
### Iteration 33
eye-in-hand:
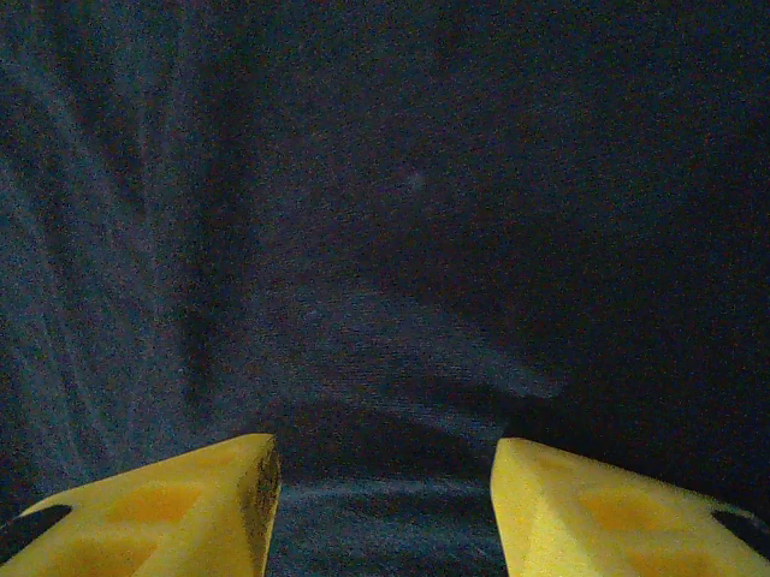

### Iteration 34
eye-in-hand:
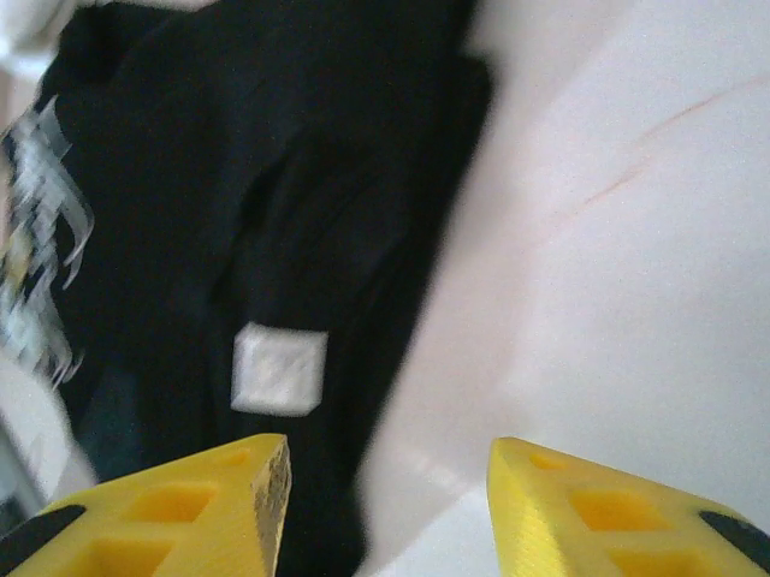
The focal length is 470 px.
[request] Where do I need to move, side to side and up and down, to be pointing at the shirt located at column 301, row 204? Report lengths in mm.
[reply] left 28 mm / up 28 mm
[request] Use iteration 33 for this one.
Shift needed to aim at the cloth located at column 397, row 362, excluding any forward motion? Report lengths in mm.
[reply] right 2 mm / up 14 mm
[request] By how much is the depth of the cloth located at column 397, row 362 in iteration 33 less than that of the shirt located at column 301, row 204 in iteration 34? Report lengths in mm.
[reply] 53 mm
